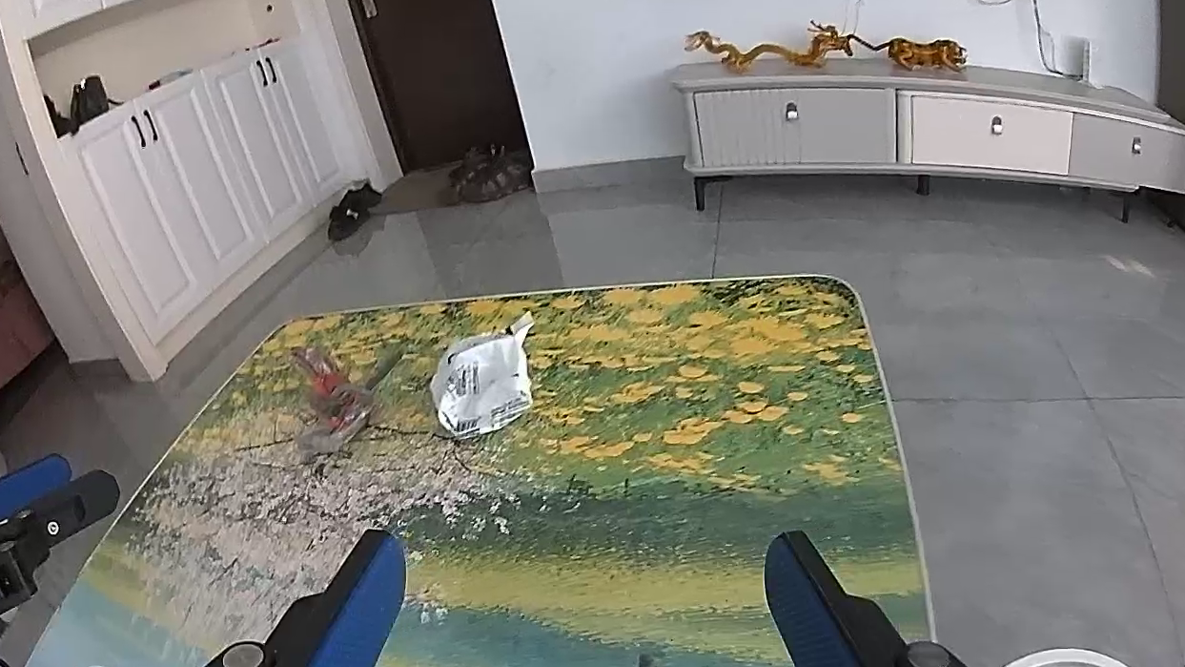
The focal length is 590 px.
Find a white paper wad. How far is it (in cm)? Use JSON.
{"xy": [480, 387], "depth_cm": 37.8}
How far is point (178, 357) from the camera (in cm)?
178.0
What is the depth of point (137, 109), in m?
1.443
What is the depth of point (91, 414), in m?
1.649
